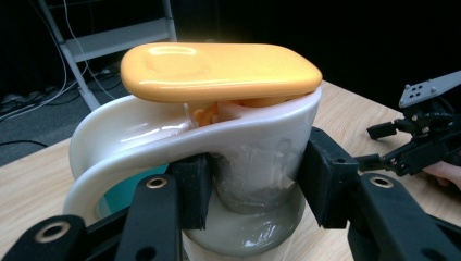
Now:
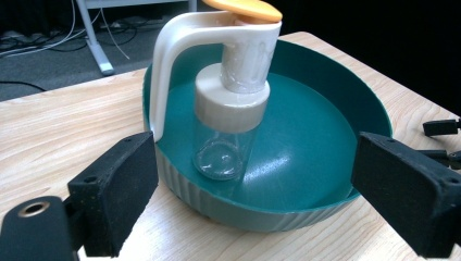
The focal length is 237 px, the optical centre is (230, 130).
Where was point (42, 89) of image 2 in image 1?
[42, 144]
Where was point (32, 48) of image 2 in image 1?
[30, 106]
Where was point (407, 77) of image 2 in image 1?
[378, 76]
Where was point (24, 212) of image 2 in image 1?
on the gripper
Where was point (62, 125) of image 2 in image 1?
[36, 187]
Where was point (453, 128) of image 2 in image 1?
[391, 130]
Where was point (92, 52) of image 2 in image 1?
[86, 101]
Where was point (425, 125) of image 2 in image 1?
[369, 130]
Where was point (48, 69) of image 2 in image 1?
[46, 123]
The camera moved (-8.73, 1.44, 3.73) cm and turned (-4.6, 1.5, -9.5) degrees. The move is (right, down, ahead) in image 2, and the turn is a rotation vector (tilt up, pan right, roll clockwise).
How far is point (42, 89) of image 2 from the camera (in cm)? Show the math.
Same point in image 1: (42, 144)
Lens distortion: small
With the camera's turn undone = (42, 144) rotated by (4.6, -1.5, 9.5) degrees = (33, 93)
Disparity in x = 33 - 42 = -9 px, too small to triangulate
Depth ≈ 130.4 cm
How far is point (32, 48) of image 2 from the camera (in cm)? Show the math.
Same point in image 1: (30, 106)
Lens distortion: small
With the camera's turn undone = (30, 106) rotated by (4.6, -1.5, 9.5) degrees = (24, 51)
Disparity in x = 24 - 32 = -8 px, too small to triangulate
Depth ≈ 156.8 cm
